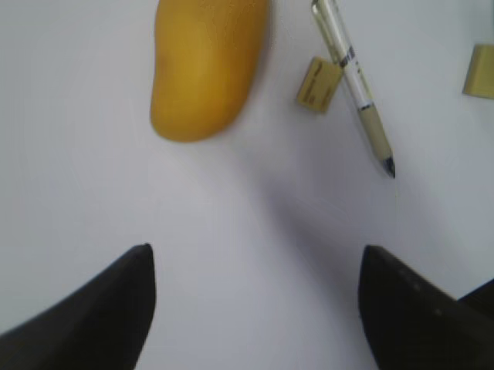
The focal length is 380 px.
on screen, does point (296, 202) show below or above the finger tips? above
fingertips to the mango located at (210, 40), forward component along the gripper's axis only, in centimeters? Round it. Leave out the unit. 12
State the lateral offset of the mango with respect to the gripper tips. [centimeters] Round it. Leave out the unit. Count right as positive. -2
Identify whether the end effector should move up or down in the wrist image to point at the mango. up
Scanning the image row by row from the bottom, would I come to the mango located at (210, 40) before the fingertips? no
